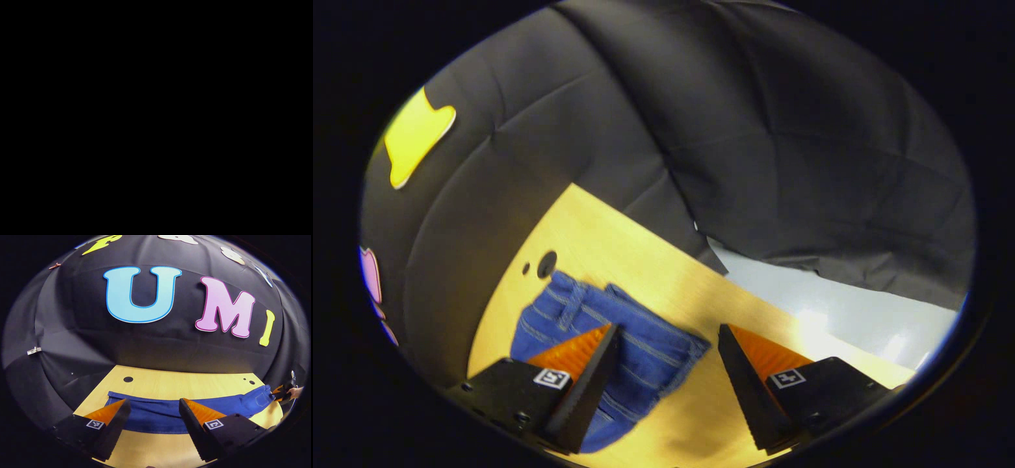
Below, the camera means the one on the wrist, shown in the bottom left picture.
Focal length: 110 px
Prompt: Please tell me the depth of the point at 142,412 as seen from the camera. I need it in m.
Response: 0.332 m

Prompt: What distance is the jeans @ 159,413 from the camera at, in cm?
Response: 33.3 cm

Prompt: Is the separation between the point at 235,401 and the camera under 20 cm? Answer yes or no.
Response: No

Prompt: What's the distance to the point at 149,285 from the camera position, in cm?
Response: 33.8 cm

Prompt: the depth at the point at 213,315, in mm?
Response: 370 mm

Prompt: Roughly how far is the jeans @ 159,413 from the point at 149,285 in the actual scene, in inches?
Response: 22.5 in

